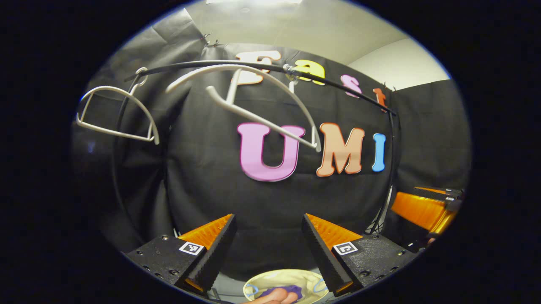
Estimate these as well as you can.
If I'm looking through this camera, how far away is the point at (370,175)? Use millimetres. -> 662
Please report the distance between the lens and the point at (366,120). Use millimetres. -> 666
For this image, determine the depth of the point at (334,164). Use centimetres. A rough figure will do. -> 62
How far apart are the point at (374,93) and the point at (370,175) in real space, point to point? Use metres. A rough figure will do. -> 0.74
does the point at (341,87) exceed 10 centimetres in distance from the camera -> yes
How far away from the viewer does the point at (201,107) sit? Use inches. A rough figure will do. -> 21
